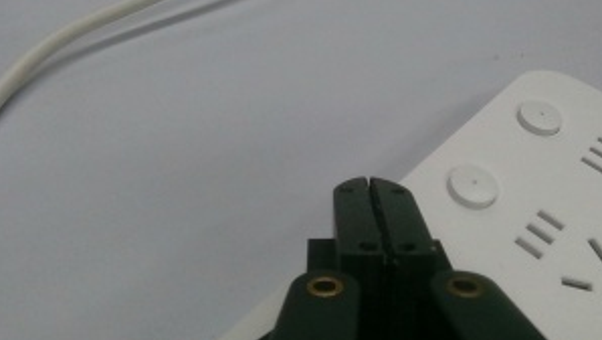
Would the round button seen at (x=473, y=187) go between two walls 3 cm apart? Format: JSON
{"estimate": true}
From this vantage point, how far off is the round button seen at (x=473, y=187)? Use centimetres. A rough figure will do. Format: JSON
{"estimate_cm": 13}
